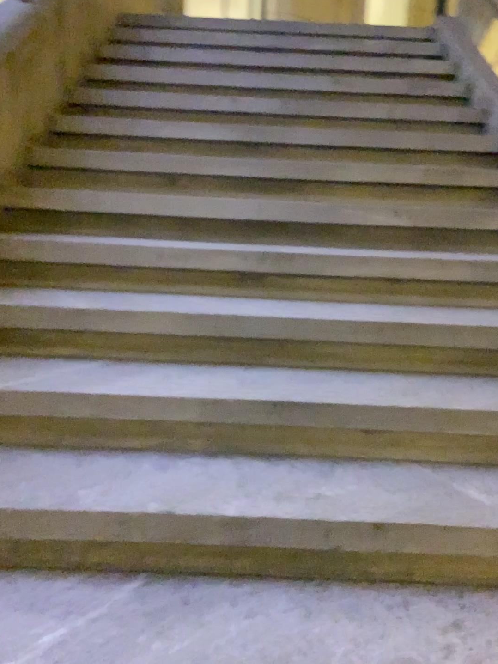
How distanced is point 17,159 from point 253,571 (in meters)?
1.97

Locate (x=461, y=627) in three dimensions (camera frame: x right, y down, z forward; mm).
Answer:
(396, 551, 1370)

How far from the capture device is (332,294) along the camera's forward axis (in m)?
2.34

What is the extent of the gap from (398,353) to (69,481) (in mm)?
991

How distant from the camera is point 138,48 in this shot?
170 inches

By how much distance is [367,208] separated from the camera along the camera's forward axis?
8.87 feet

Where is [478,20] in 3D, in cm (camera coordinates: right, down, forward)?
(136, -185, 443)

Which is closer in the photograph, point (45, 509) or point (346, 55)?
point (45, 509)

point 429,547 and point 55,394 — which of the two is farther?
point 55,394

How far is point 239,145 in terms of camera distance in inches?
128

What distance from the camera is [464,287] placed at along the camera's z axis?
2.40 meters

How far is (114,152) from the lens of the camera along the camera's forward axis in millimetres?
3087

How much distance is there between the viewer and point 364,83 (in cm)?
384

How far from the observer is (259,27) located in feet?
15.3

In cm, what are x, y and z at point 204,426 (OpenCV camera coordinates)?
(-11, 23, 178)

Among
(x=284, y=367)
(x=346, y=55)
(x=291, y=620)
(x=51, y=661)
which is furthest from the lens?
(x=346, y=55)

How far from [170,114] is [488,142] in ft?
4.78

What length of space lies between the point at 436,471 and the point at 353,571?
0.33m

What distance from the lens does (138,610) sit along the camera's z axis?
139cm

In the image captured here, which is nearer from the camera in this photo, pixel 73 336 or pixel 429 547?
pixel 429 547

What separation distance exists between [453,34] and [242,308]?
314 cm

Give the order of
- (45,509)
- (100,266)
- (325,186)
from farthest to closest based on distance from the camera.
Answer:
(325,186) > (100,266) > (45,509)

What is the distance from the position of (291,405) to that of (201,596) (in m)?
0.51
